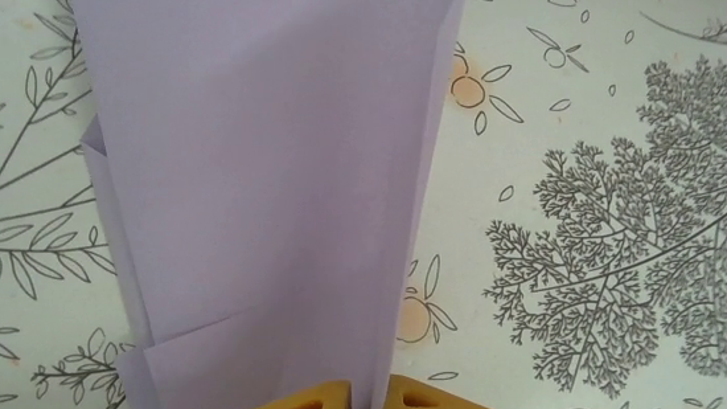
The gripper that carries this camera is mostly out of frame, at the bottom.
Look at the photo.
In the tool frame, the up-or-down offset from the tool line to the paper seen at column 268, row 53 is 5.3 cm up.
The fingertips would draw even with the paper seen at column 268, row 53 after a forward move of 5.0 cm.
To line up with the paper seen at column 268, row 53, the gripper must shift left.
